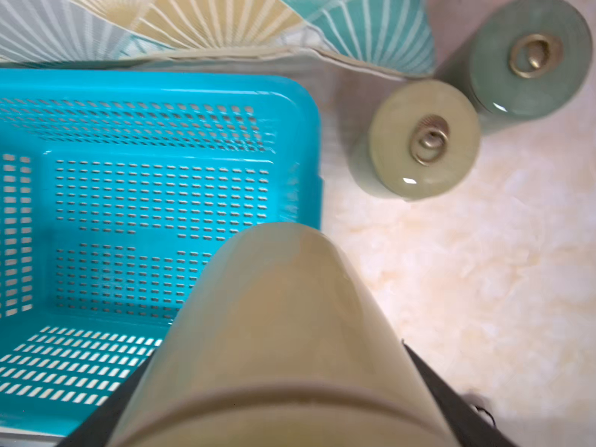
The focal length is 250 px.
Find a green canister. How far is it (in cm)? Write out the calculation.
Location: (520, 66)
Opposite edges: (486, 20), (560, 107)
Size in pixels = √((560 - 486)² + (107 - 20)²) = 114 px
Physical size ≈ 7.8 cm
Depth = focal length × physical size / size in pixels = 250 × 7.8 / 114 = 17.1 cm
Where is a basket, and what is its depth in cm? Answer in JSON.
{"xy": [90, 178], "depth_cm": 30.0}
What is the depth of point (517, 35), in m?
0.176
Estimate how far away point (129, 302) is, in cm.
30.2
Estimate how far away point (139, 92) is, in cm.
18.7
